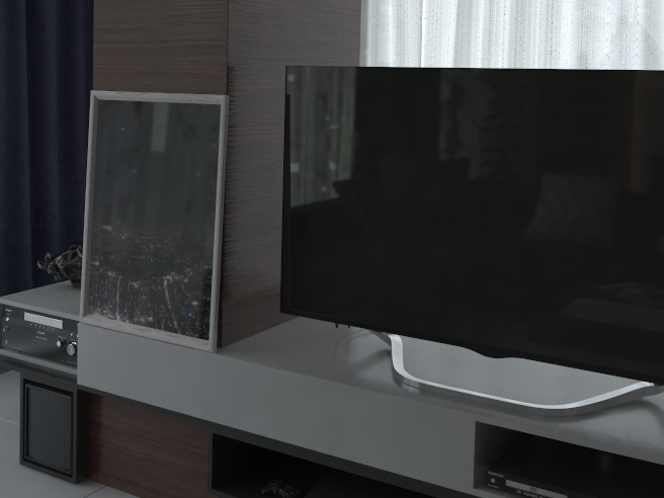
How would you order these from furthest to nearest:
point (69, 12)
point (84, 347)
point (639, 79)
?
point (69, 12), point (84, 347), point (639, 79)

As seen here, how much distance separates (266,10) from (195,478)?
4.43 feet

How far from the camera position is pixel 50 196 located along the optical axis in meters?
4.03

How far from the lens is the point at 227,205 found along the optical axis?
246cm

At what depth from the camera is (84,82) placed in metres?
4.12

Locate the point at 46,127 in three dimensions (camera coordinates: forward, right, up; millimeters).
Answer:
(3955, -1300, 548)

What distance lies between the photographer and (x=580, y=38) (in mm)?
3347

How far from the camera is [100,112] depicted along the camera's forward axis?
2609 mm

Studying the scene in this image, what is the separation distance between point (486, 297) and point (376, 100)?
1.88ft

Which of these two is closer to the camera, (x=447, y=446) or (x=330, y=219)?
(x=447, y=446)

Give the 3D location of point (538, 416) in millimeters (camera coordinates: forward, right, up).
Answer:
(2132, 463, -371)

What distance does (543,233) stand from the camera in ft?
7.19

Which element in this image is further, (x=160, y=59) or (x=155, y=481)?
(x=155, y=481)

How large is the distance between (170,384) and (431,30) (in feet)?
6.20

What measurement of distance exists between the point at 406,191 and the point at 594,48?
1.42 meters

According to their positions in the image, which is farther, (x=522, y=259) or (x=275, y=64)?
(x=275, y=64)

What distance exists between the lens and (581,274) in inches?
85.2

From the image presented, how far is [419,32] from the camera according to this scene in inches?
145

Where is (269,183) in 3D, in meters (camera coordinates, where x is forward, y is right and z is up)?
(2.64, -0.18, 0.19)

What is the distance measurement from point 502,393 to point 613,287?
38 centimetres

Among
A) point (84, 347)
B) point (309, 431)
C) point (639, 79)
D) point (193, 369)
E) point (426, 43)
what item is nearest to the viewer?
point (639, 79)

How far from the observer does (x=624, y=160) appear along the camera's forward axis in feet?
6.81

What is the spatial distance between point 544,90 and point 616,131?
189 mm
